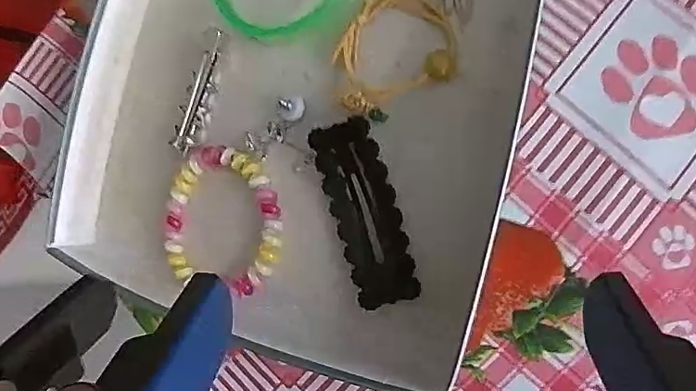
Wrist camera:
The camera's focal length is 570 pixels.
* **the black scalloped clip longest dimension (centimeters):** 8.0
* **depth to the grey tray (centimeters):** 26.5
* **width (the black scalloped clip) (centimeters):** 2.8
